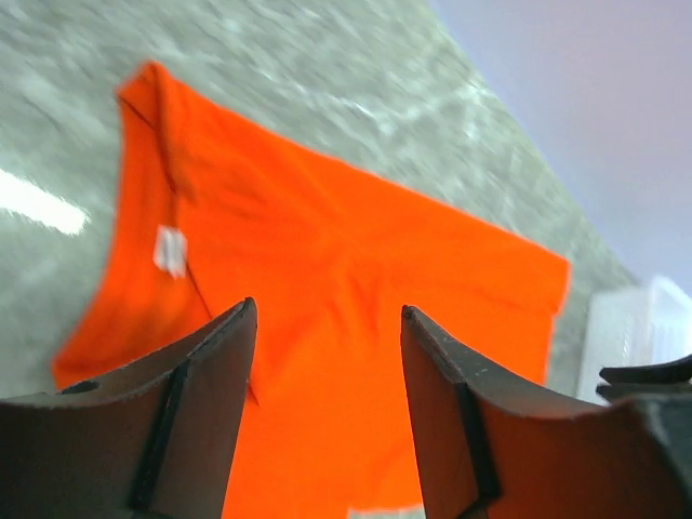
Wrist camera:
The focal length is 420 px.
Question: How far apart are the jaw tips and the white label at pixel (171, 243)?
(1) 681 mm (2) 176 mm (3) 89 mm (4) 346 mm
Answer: 2

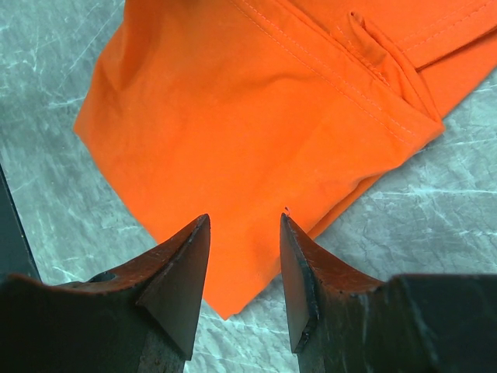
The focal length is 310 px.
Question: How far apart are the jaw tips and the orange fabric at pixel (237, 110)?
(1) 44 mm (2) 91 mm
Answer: 2

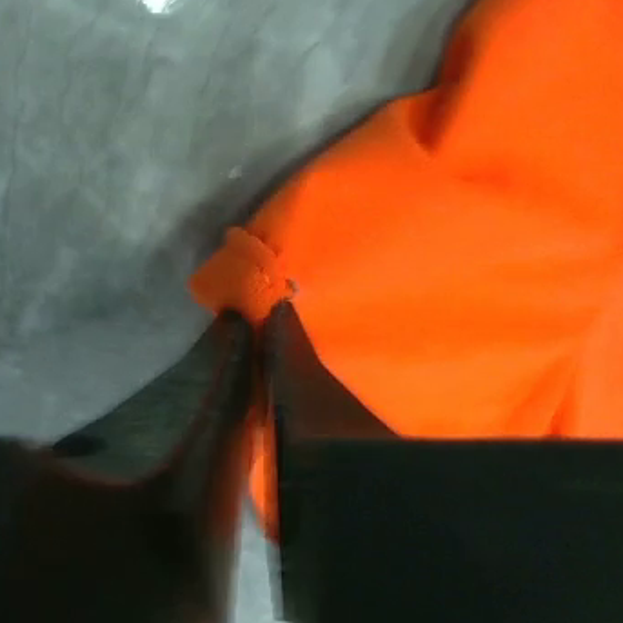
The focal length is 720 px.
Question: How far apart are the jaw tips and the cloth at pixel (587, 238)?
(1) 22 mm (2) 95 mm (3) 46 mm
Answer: 2

